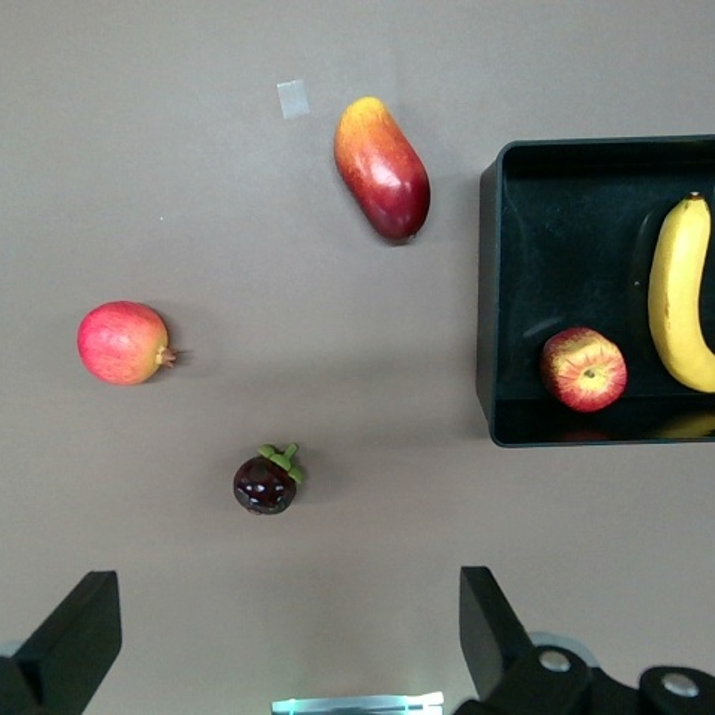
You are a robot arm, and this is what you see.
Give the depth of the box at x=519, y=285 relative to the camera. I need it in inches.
21.5 in
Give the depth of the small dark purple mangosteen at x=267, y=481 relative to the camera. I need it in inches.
21.2 in
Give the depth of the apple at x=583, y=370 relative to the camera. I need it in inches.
19.6 in
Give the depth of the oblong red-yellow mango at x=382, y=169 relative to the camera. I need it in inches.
18.5 in
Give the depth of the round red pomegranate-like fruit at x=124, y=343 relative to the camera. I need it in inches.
19.7 in
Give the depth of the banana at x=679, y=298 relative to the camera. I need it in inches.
20.0 in
